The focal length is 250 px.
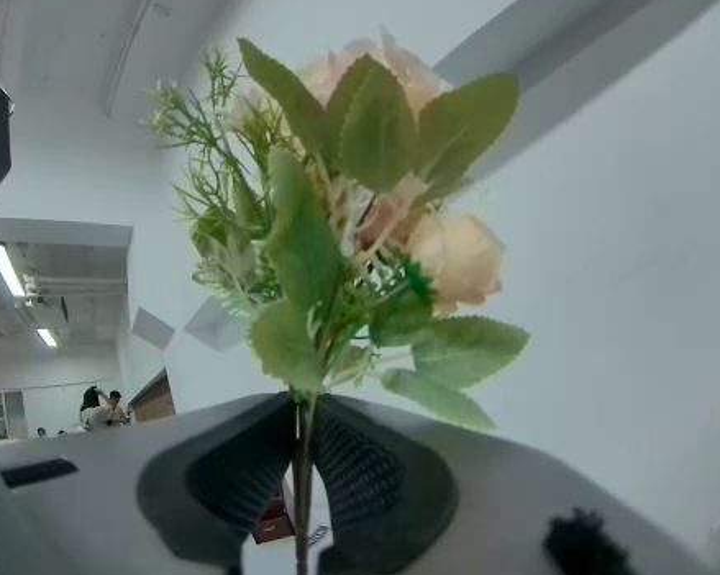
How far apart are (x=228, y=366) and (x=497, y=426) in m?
1.008

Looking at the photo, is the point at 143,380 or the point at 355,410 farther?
the point at 143,380

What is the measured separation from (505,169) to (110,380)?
5911 mm

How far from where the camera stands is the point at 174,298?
3.122 feet

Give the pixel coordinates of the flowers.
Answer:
(343, 212)

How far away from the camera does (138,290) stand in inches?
32.73

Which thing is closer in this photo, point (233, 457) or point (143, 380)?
point (233, 457)

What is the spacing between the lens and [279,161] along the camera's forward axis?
8.1 cm

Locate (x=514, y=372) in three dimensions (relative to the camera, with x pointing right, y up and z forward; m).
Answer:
(0.283, -0.155, 0.424)

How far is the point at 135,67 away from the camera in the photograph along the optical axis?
2.519 ft

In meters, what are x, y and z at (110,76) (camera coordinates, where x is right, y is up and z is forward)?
(-1.528, 1.374, 0.740)

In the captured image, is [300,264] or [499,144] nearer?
[300,264]

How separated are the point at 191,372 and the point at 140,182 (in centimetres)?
121.8

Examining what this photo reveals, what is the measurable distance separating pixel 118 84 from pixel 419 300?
2.081 m

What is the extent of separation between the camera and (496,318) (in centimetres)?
43.8

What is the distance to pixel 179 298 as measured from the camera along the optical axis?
0.936 m

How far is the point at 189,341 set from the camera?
36.80 inches

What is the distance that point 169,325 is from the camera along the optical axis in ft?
2.931
